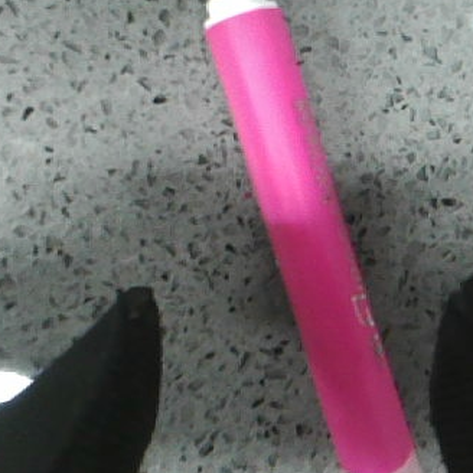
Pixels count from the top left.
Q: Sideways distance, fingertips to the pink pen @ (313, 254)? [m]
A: Something like 0.002 m right.
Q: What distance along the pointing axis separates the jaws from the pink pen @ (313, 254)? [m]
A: 0.021 m ahead.
